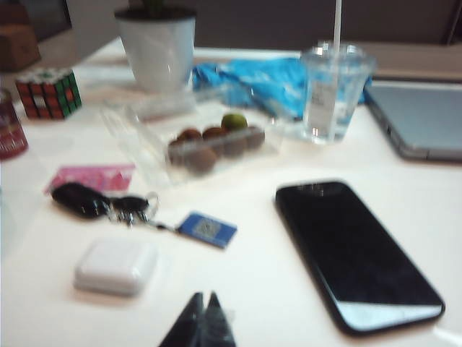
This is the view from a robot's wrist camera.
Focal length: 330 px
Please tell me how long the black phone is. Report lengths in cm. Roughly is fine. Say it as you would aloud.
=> sixteen centimetres
